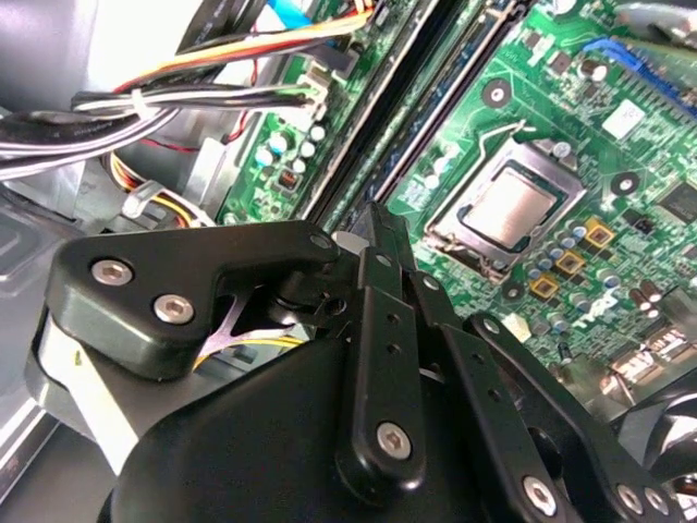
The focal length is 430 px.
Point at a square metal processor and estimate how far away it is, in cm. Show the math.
Location: (512, 206)
Endpoints: (490, 239), (529, 181)
Apparent size = sqrt((529 - 490)^2 + (239 - 181)^2) = 70 px
Physical size: about 3.3 cm
Depth = focal length * physical size / apparent size = 430 * 3.3 / 70 = 20.3 cm
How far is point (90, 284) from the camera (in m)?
0.07
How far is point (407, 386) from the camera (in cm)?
7.5
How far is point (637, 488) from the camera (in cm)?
8.2
